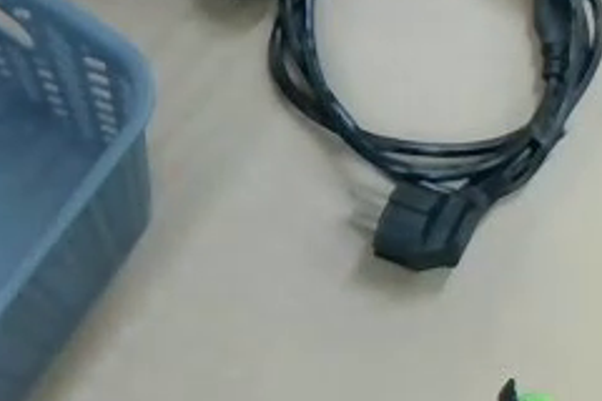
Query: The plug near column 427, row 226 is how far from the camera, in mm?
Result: 374
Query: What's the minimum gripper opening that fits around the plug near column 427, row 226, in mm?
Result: 41
